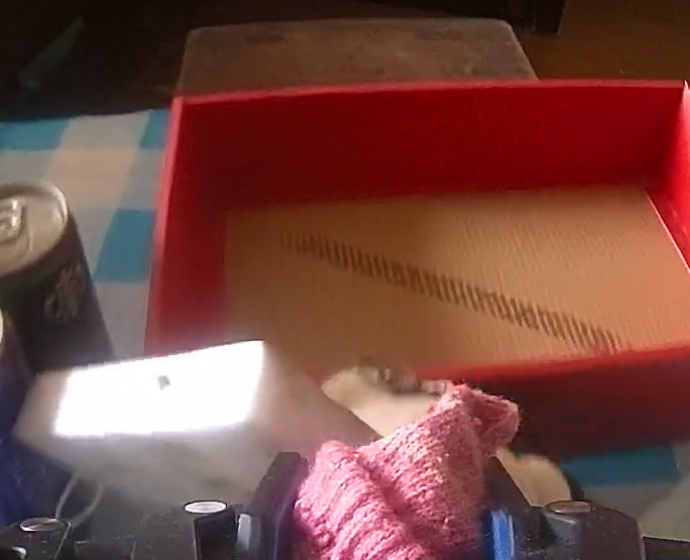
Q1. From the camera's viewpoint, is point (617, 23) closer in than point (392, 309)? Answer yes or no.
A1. no

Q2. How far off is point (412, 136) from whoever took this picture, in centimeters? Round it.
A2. About 38 cm from the camera.

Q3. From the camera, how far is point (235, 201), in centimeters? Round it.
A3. Roughly 40 cm.

